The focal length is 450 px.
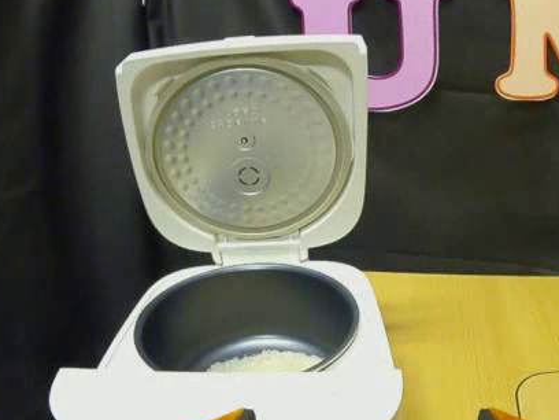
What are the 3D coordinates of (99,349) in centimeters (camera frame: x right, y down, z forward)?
(-37.9, 30.5, 79.5)

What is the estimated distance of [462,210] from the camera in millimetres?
746

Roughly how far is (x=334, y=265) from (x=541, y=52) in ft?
1.75

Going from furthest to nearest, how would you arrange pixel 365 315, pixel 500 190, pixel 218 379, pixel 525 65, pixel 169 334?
pixel 500 190 > pixel 525 65 > pixel 169 334 > pixel 365 315 > pixel 218 379

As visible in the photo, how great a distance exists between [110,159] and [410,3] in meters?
0.63

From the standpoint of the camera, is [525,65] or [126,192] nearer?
[525,65]

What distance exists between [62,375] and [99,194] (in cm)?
59.0

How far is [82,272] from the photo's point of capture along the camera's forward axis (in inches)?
30.23

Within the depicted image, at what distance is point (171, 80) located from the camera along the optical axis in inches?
14.89

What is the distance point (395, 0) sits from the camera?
2.215 ft

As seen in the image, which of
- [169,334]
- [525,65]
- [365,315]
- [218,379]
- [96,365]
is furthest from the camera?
[96,365]

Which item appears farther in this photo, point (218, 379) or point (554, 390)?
point (554, 390)

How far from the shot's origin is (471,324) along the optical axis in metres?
0.54

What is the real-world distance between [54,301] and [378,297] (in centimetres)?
56.8

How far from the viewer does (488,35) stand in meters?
0.62

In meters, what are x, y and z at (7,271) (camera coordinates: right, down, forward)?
(-0.450, 0.100, 0.605)

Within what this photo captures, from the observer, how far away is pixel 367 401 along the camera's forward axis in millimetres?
207

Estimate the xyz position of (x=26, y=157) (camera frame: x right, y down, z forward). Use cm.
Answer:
(-42.6, -10.1, 63.5)

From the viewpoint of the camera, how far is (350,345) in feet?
1.02

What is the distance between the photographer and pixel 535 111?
24.84 inches

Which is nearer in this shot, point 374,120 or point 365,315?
point 365,315

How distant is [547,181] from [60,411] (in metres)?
0.77

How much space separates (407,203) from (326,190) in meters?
0.41
